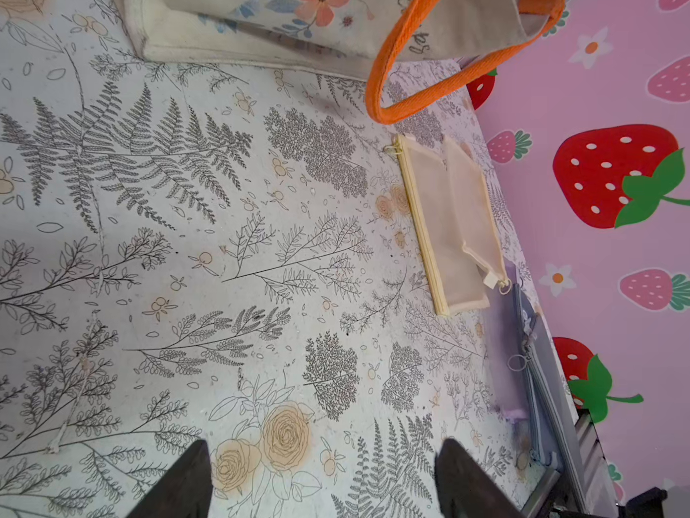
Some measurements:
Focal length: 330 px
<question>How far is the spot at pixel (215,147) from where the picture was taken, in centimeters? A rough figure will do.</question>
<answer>~26 centimeters</answer>
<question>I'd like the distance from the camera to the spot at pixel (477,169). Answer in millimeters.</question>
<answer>~587 millimeters</answer>
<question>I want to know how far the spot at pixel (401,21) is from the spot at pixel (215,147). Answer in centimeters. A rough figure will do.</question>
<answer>~15 centimeters</answer>
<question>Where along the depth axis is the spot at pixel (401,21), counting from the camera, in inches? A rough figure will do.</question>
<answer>~8 inches</answer>
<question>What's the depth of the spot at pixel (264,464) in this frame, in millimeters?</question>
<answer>~211 millimeters</answer>
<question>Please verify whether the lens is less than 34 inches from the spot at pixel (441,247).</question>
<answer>yep</answer>
